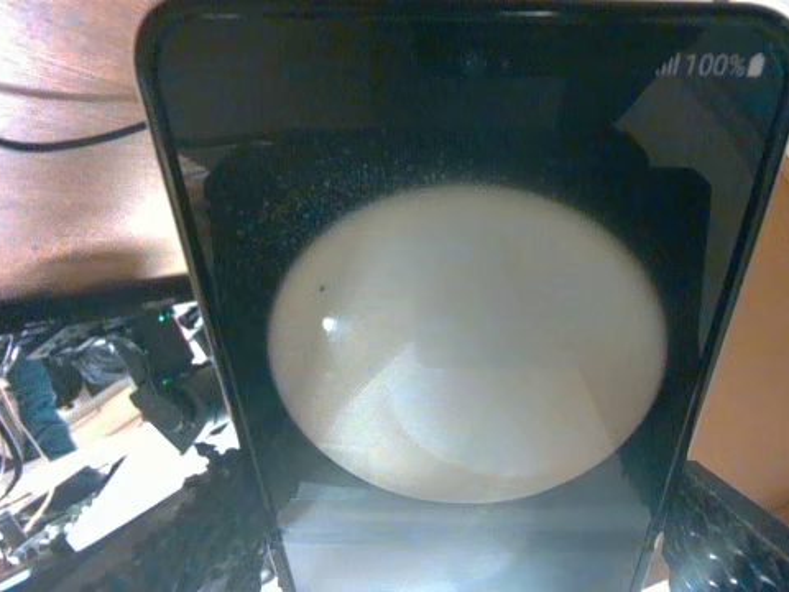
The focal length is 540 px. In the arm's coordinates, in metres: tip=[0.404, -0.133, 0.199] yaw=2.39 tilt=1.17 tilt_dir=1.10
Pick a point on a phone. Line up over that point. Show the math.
Phone: pixel (470, 173)
Spot straight below the gripper: (468, 485)
Offset right in the image ≈ 0.027 m
Offset up in the image ≈ 0.031 m
Image right, in the arm's axes = (cos(yaw), sin(yaw)) = (cos(2.39), sin(2.39)) = (-0.731, 0.683)
Image up, in the arm's axes = (-sin(yaw), cos(yaw)) = (-0.683, -0.731)
Move = offset right · image right + offset up · image up = 0.027 · (-0.731, 0.683) + 0.031 · (-0.683, -0.731) = (-0.041, -0.004) m
Goal = tip + move = (0.404, -0.133) + (-0.041, -0.004) = (0.363, -0.137) m
Length of the move = √((-0.041)² + (-0.004)²) = 0.041 m
Lined up to begin with (within 0.02 m)? 0.041 ≥ 0.02, so no
